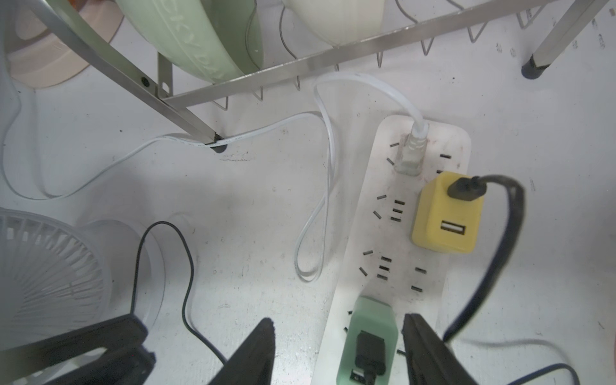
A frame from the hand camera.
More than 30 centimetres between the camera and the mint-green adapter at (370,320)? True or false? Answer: False
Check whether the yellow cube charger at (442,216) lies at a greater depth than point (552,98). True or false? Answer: False
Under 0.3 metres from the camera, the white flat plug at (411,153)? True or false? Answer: True
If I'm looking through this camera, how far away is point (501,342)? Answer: 16.6 centimetres
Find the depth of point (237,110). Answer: 24.4 centimetres
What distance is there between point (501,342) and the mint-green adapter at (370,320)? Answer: 11.6 centimetres
